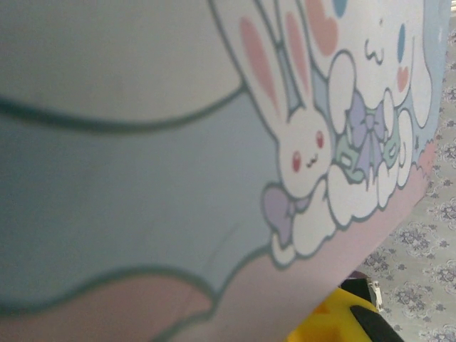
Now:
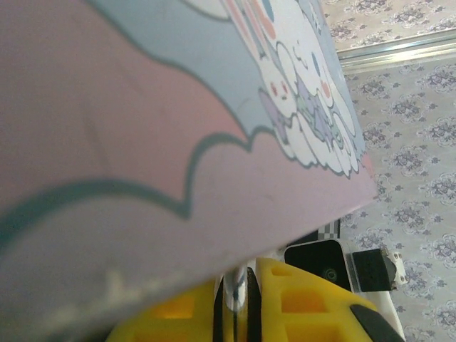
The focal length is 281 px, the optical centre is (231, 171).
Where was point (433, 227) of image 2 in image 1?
[442, 191]
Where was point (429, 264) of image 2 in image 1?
[435, 226]
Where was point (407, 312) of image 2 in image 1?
[409, 270]
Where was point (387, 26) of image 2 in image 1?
out of view
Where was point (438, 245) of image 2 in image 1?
[445, 208]
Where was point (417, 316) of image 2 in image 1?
[417, 273]
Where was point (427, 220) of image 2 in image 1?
[436, 183]
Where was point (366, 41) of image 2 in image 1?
out of view
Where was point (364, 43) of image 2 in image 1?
out of view
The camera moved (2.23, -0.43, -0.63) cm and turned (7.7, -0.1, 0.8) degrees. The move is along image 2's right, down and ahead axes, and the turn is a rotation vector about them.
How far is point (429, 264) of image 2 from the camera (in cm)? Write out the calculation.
In image 1: (435, 226)
Lens distortion: small
With the camera's turn undone = (435, 226) rotated by (-7.7, 0.1, -0.8) degrees = (444, 264)
Shift in x = 444 - 429 = 15 px
Pixels from centre = 444 - 231 = 213 px
Depth = (focal length * move right - pixels from centre * move ahead) / shift = (281 * 2.23 - 213 * (-0.63)) / 15 = (626.63 - (-134.19)) / 15 = 760.82 / 15 = 50.7 cm
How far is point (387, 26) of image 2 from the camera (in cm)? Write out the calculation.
In image 1: out of view, so can't triangulate
Depth by eye: about 56.5 cm
